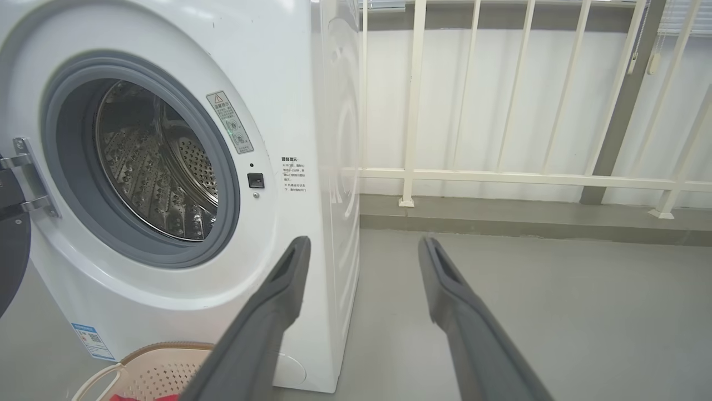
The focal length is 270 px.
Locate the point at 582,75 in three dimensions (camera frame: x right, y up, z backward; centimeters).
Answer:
(89.6, 50.1, -103.4)

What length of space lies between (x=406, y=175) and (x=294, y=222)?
862 mm

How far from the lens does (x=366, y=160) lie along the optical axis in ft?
3.989

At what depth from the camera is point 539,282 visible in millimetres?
857

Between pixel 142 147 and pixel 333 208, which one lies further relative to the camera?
pixel 142 147

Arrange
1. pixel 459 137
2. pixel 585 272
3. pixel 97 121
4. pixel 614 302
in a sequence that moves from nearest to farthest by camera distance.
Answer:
1. pixel 97 121
2. pixel 614 302
3. pixel 585 272
4. pixel 459 137

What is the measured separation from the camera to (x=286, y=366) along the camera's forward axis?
0.490m

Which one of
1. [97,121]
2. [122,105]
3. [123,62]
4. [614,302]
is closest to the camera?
[123,62]

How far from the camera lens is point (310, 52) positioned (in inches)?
11.79

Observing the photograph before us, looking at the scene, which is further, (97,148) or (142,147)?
(142,147)

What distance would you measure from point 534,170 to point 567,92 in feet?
1.079

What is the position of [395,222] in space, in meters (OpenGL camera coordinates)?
(0.169, -0.090, -1.160)

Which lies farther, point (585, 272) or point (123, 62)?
point (585, 272)

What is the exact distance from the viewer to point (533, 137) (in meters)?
1.135

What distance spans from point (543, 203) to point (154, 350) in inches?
59.68

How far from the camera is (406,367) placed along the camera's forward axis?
0.597 m

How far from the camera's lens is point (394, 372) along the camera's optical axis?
0.588m

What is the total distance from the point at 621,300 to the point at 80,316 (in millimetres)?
1376

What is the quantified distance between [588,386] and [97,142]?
42.29 inches

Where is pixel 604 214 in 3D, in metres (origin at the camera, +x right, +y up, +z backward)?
(1.097, -0.054, -1.162)

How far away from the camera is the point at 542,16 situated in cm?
97.2

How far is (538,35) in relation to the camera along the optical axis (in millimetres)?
997

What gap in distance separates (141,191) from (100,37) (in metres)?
0.391
